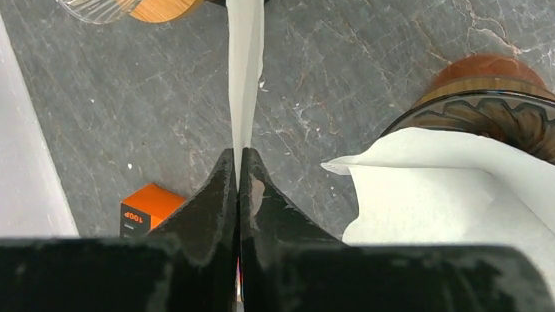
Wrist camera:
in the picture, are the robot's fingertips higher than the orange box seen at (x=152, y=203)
Yes.
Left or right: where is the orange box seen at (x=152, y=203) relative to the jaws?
Left, I think.
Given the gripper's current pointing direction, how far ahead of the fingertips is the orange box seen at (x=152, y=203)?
Around 14.8 cm to go.
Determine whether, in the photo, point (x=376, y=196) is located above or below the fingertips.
In the photo, point (x=376, y=196) is below the fingertips.
